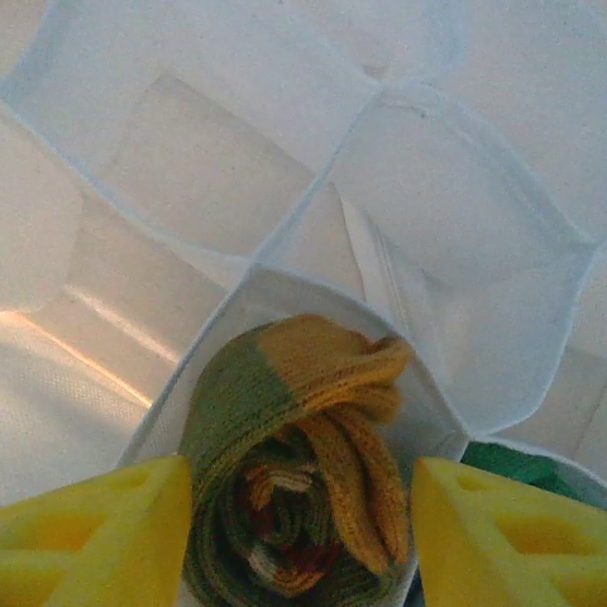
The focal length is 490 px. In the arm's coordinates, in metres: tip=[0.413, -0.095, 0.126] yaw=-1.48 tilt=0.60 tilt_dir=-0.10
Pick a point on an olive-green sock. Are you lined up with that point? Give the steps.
Olive-green sock: at (294, 487)
Going straight down, the gripper lands at: (292, 468)
Error right in the picture ≈ 0.001 m
Error up in the picture ≈ -0.004 m
Picture right, in the arm's axes = (cos(yaw), sin(yaw)) = (cos(-1.48), sin(-1.48)) = (0.091, -0.996)
Picture up, in the arm's axes = (-sin(yaw), cos(yaw)) = (0.996, 0.091)
Move = error right · picture right + error up · picture up = 0.001 · (0.091, -0.996) + (-0.004) · (0.996, 0.091) = (-0.004, -0.001) m
Goal = tip + move = (0.413, -0.095) + (-0.004, -0.001) = (0.409, -0.096) m
Length of the move = √((-0.004)² + (-0.001)²) = 0.004 m
Lined up (within 0.02 m)? 0.004 < 0.02, so yes
